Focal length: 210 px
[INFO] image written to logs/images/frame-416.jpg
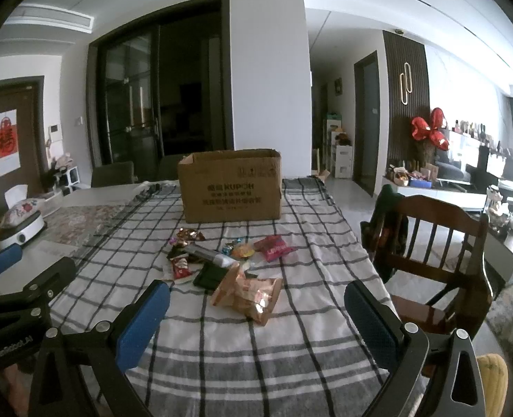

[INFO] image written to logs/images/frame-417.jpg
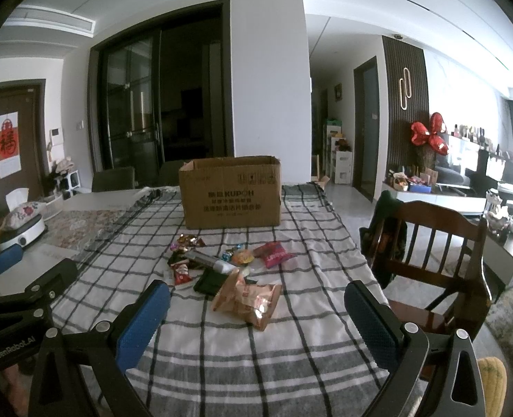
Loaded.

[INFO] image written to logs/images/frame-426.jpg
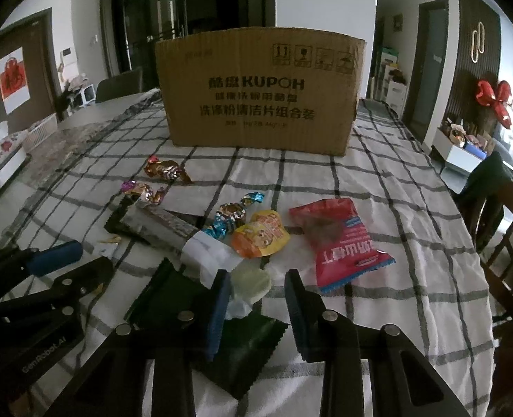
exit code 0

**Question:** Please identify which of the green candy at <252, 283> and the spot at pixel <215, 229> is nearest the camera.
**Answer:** green candy at <252, 283>

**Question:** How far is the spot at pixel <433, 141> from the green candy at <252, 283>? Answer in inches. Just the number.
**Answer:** 102.8

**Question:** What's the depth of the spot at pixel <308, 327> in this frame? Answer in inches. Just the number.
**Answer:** 2.6

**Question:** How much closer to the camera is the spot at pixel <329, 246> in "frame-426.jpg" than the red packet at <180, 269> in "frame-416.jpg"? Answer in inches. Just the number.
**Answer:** 7.4

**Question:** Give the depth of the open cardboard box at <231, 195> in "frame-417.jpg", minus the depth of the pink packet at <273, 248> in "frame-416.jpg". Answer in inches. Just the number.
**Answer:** 4.7

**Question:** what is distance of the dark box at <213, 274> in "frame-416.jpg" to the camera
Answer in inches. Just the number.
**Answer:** 12.4

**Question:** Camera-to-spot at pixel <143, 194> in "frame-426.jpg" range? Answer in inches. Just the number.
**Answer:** 7.1

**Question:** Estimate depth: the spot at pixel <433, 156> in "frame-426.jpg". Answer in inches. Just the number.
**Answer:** 66.7

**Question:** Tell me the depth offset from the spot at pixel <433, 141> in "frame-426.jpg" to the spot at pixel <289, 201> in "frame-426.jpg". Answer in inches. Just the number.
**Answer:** -57.9

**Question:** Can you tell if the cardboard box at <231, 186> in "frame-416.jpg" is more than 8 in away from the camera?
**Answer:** yes

